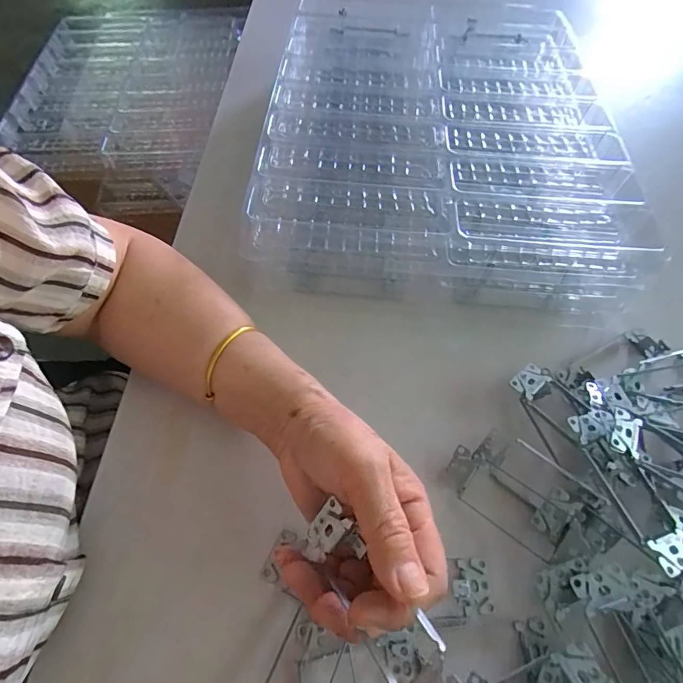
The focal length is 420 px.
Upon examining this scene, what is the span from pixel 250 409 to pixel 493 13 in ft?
1.806

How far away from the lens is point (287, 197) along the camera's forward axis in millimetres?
381

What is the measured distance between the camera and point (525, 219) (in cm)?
38.0

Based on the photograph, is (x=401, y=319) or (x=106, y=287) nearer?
(x=106, y=287)

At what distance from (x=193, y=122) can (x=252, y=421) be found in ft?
1.851

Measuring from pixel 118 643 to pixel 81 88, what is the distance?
828mm

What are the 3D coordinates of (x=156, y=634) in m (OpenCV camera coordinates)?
(-0.120, 0.191, 0.275)

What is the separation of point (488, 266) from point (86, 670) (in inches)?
15.67

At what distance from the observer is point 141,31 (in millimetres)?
800

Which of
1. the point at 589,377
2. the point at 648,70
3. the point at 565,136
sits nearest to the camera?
the point at 589,377

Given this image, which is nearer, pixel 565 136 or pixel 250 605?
pixel 250 605

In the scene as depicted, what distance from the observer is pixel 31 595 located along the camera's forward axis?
0.203 meters

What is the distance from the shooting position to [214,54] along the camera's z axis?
798 millimetres

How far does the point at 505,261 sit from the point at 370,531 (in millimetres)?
249

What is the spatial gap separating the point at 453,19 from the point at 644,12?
17.83 inches

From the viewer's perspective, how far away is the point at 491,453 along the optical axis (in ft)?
1.056

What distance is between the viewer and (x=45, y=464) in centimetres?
21.6

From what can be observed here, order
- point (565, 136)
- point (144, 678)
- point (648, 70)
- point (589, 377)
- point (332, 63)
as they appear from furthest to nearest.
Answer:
point (648, 70) > point (332, 63) > point (565, 136) > point (589, 377) > point (144, 678)

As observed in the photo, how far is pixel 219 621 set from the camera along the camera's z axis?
0.278 meters

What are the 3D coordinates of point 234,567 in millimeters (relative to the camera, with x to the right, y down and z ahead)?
(-74, 156, 292)

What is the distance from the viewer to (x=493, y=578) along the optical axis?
0.951ft

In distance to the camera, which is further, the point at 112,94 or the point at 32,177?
the point at 112,94

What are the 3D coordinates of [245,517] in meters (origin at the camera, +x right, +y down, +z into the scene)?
(-0.070, 0.128, 0.306)
